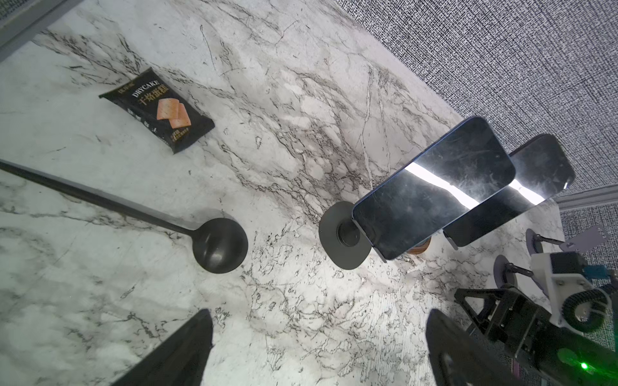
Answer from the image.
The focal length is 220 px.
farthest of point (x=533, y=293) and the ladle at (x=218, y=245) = point (x=533, y=293)
